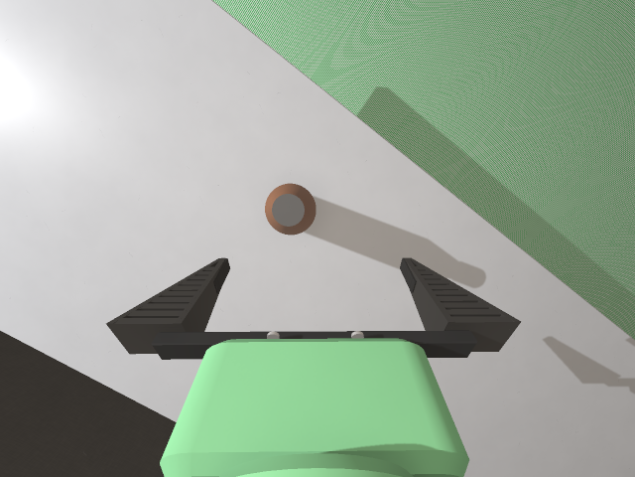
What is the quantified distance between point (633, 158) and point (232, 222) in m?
2.234

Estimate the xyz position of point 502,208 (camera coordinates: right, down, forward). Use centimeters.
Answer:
(106.5, -17.4, 132.5)

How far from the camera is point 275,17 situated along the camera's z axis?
112.3cm

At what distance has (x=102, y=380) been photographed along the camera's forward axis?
36.9 cm

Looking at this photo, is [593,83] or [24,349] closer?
[24,349]

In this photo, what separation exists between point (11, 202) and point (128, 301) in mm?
207

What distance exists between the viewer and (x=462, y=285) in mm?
384

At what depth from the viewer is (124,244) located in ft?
1.124

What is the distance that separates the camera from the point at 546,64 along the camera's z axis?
4.036ft

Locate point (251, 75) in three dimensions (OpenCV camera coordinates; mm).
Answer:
(-92, -228, 322)

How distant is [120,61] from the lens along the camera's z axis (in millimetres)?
310

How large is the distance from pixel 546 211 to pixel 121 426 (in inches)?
78.50

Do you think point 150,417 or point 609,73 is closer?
point 150,417

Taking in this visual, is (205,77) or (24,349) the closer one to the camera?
(205,77)

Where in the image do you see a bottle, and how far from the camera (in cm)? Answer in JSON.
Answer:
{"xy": [290, 209], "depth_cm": 21.3}

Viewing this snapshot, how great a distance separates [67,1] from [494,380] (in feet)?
2.813

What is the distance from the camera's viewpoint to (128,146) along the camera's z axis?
0.325 metres

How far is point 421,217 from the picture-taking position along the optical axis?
1.194 feet
